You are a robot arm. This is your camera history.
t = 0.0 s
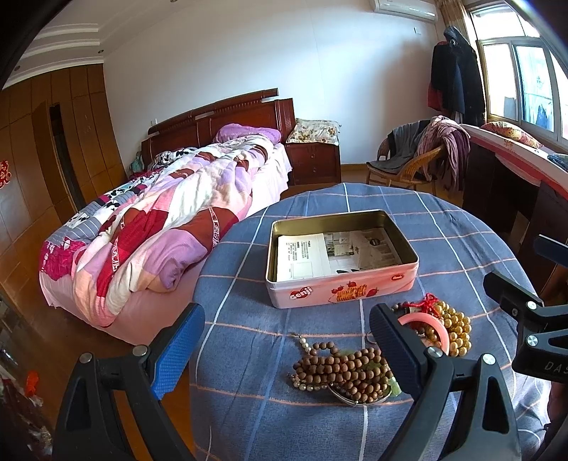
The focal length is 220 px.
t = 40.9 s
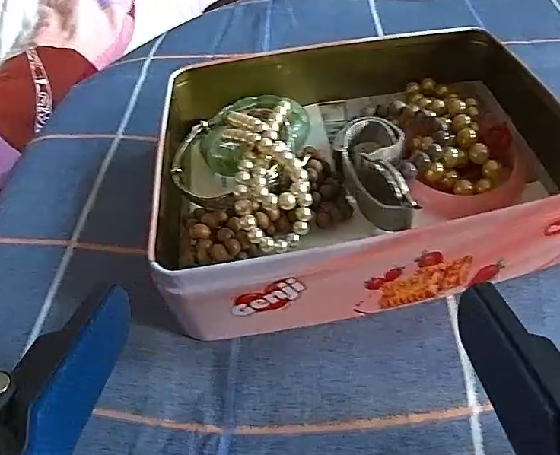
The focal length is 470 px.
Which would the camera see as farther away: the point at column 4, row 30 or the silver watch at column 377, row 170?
point at column 4, row 30
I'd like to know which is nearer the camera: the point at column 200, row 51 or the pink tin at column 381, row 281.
pink tin at column 381, row 281
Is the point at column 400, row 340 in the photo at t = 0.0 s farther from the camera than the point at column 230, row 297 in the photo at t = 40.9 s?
no
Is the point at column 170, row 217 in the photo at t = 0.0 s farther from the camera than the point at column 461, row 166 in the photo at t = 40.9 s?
yes
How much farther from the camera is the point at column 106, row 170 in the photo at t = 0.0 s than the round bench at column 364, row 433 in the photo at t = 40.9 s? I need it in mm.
2085
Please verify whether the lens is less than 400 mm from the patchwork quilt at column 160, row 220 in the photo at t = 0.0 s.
no
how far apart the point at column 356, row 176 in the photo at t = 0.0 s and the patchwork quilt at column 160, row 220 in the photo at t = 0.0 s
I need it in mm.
2040
